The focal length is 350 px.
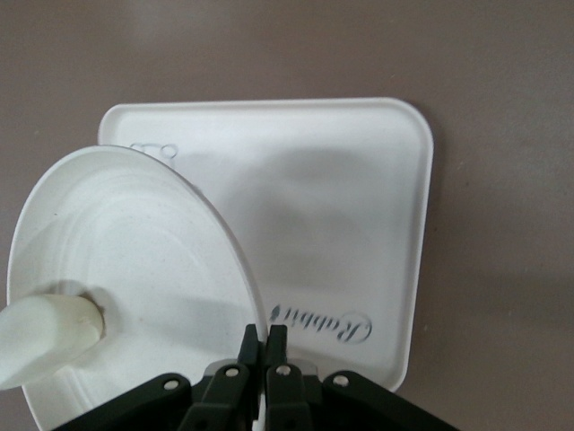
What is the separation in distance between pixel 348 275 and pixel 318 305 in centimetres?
3.7

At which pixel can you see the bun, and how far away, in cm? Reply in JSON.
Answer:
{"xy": [45, 337], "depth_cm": 19.7}

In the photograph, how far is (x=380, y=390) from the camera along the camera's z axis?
10.4 centimetres

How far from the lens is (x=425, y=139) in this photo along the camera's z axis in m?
0.222

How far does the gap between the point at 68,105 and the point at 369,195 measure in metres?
0.335

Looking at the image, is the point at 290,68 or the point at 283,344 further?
the point at 290,68

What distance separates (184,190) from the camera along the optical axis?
17.4 cm

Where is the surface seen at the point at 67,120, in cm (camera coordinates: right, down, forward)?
(-24.1, -10.5, 37.4)

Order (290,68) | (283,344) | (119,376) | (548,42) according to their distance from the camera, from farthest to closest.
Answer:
(290,68), (119,376), (548,42), (283,344)

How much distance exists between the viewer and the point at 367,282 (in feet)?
0.845

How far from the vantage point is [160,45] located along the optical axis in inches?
12.06

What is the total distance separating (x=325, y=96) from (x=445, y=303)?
16.9cm

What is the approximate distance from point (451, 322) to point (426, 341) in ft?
0.077

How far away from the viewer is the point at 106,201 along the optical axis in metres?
0.203

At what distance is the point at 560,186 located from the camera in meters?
0.202

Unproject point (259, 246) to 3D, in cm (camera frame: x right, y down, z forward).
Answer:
(-2.5, 2.5, 29.0)

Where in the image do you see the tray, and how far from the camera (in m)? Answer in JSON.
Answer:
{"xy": [359, 224], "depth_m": 0.253}

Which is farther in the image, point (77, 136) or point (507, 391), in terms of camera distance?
point (77, 136)

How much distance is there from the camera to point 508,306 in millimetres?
223
